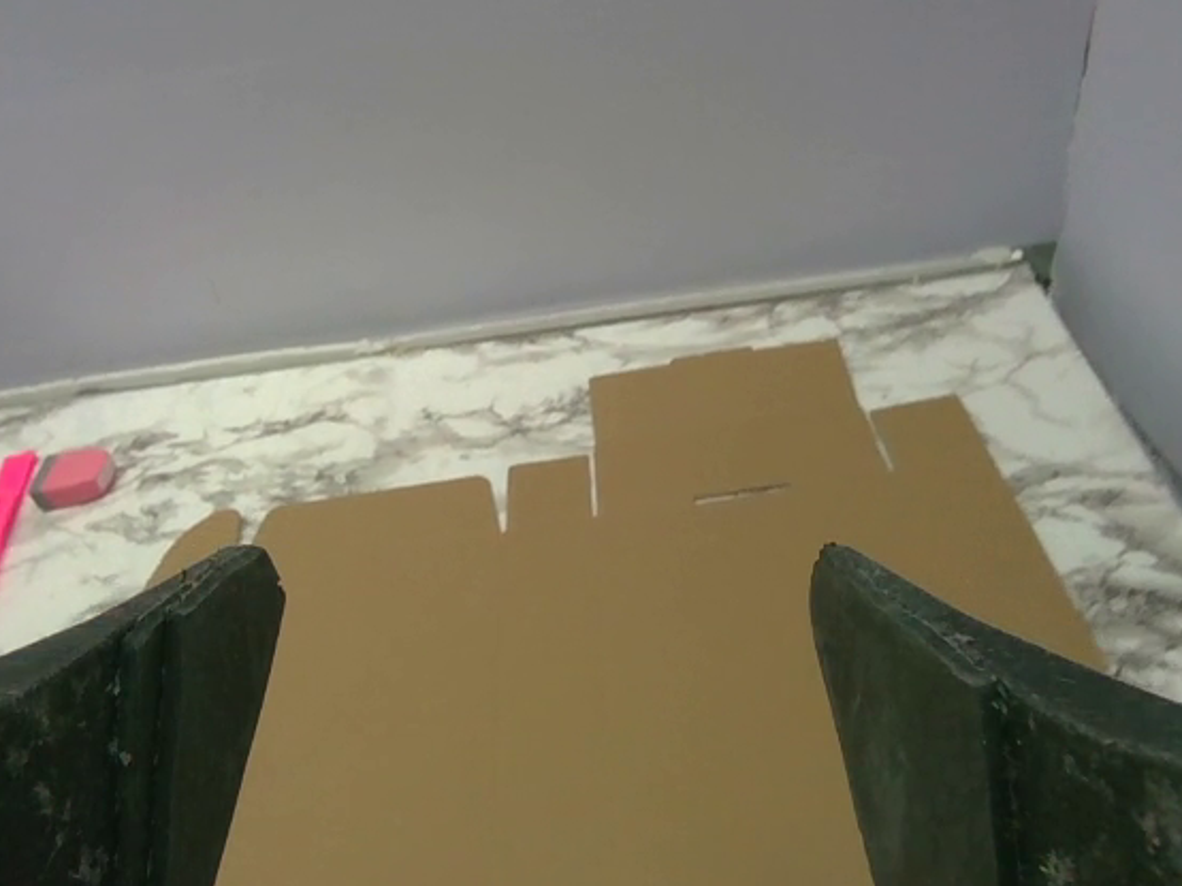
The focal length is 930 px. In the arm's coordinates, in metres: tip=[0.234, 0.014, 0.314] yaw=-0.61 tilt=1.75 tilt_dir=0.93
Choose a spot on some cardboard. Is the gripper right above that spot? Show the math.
Cardboard: pixel (545, 767)
Spot straight below the gripper: below the picture
Error right in the picture: about -0.064 m
Error up in the picture: about 0.151 m
Picture right, in the arm's axes = (cos(yaw), sin(yaw)) = (cos(-0.61), sin(-0.61)) = (0.820, -0.573)
Picture up, in the arm's axes = (-sin(yaw), cos(yaw)) = (0.573, 0.820)
Move = error right * picture right + error up * picture up = -0.064 * (0.820, -0.573) + 0.151 * (0.573, 0.820) = (0.034, 0.160) m
Target = tip + move = (0.234, 0.014) + (0.034, 0.160) = (0.268, 0.174) m
Length of the move = sqrt(0.034^2 + 0.160^2) = 0.164 m
Lined up (within 0.02 m)? 0.164 >= 0.02, so no
